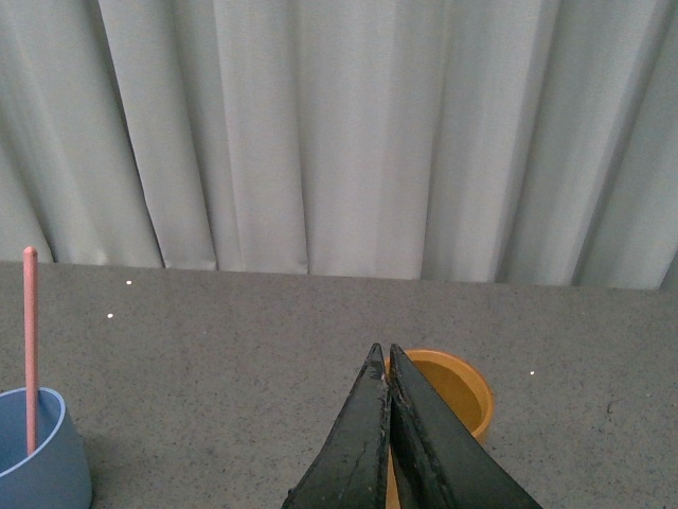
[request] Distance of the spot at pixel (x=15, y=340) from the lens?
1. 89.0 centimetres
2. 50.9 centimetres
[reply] 2
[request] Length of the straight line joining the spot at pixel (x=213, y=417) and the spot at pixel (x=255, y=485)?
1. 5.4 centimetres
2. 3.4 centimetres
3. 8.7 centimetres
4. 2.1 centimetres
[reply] 3
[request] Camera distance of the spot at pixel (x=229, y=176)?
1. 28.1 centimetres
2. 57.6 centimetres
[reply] 2
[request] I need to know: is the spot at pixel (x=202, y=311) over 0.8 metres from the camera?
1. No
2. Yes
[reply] 1
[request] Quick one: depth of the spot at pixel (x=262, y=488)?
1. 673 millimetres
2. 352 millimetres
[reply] 2
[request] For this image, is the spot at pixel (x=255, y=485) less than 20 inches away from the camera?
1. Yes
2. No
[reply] 1
